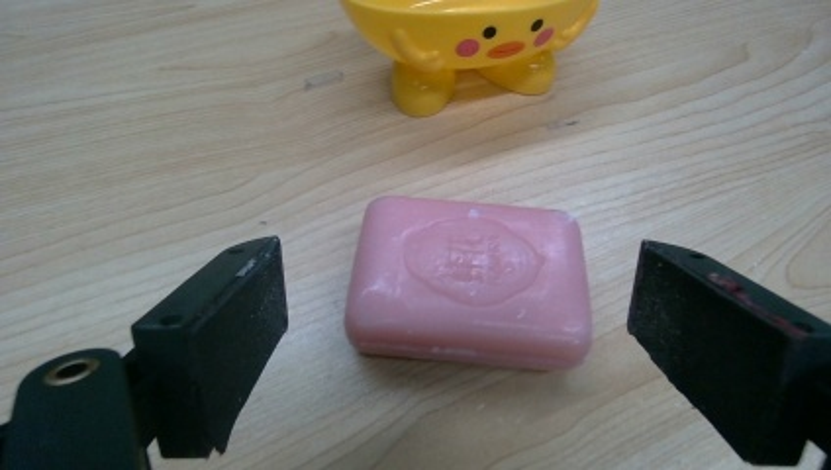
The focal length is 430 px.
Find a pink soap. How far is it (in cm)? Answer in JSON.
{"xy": [469, 282], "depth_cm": 13.2}
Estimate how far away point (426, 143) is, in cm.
20.3
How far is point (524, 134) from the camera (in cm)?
20.8
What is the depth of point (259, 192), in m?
0.184
